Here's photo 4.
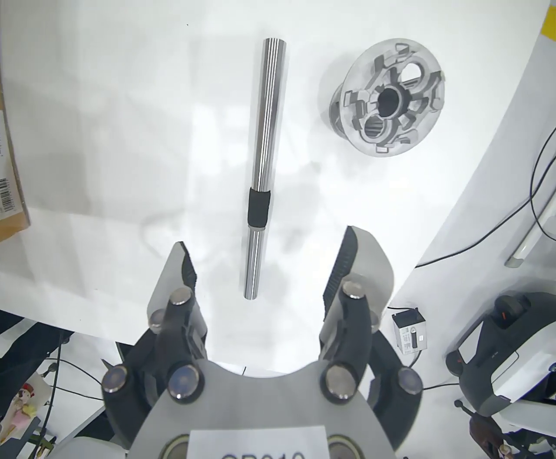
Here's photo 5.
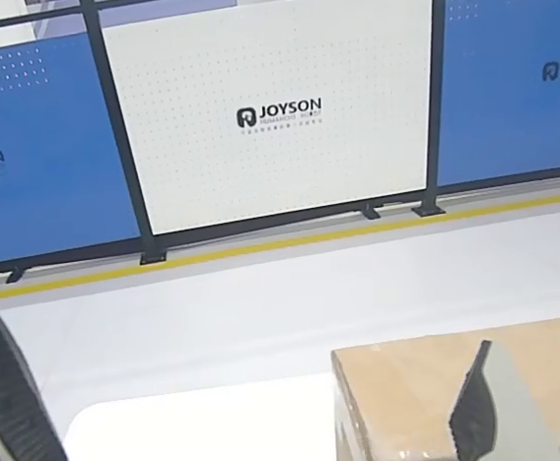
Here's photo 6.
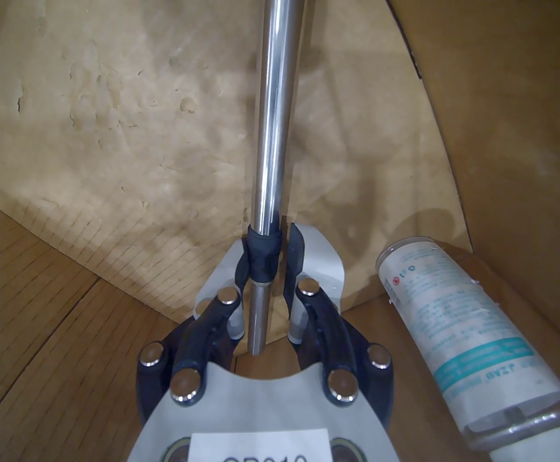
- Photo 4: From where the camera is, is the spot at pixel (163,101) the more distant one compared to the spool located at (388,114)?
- yes
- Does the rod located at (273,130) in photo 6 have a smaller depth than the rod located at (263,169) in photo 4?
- yes
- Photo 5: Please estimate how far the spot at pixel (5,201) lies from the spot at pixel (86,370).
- roughly 105.6 cm
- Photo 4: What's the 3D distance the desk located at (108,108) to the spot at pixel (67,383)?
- roughly 192.7 cm
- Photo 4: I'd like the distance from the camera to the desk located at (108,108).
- roughly 16.6 cm
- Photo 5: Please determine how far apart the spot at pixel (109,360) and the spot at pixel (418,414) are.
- roughly 158.0 cm
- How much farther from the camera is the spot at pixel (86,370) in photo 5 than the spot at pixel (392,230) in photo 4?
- 135.2 cm
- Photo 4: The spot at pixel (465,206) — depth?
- roughly 78.1 cm
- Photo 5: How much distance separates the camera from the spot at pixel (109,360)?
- roughly 160.8 cm
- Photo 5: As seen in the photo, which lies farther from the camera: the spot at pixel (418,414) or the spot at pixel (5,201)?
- the spot at pixel (5,201)
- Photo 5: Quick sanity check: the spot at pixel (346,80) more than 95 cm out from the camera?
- yes
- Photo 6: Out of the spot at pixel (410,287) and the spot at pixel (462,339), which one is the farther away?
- the spot at pixel (410,287)
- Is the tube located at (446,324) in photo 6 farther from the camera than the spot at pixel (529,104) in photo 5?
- no
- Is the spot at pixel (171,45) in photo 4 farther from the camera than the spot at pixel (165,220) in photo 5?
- no
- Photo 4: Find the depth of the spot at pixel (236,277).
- roughly 24.0 cm
